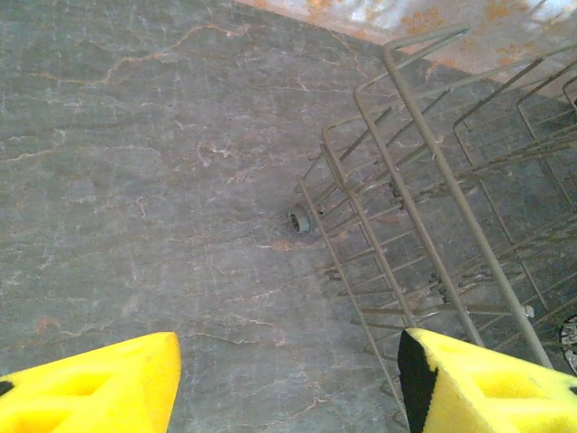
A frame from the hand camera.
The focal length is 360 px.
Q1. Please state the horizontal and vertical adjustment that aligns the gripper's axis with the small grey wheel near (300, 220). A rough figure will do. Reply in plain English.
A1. You'd move 1 centimetre right and 9 centimetres down.

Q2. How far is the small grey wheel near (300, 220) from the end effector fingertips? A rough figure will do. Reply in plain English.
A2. 28 centimetres from the fingertips.

